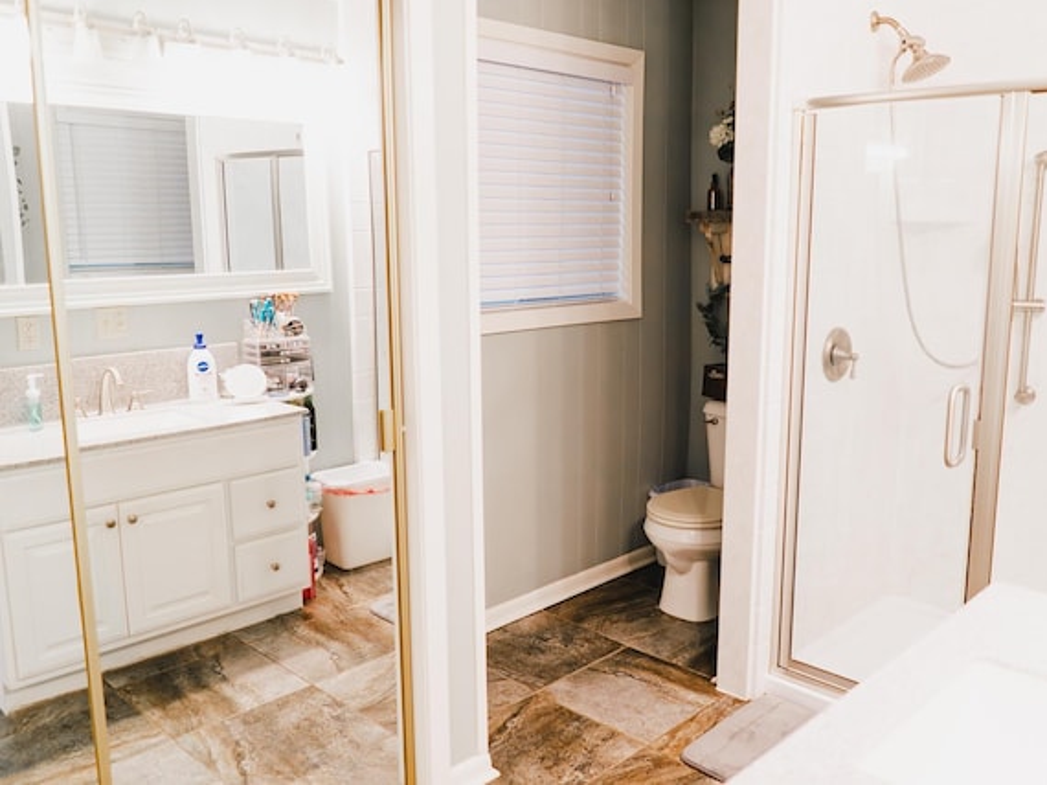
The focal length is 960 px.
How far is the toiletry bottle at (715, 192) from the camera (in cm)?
374.1
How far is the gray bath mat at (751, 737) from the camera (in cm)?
274.4
